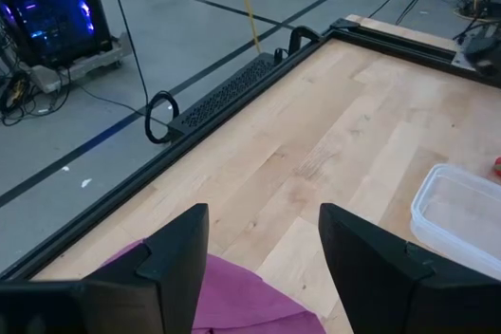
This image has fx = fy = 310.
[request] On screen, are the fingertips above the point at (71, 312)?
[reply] yes
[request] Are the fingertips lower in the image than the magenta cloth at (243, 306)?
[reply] no
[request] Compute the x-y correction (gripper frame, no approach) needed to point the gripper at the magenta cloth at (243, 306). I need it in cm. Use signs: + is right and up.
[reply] [-0.6, -19.1]
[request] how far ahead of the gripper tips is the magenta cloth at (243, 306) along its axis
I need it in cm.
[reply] 15.3
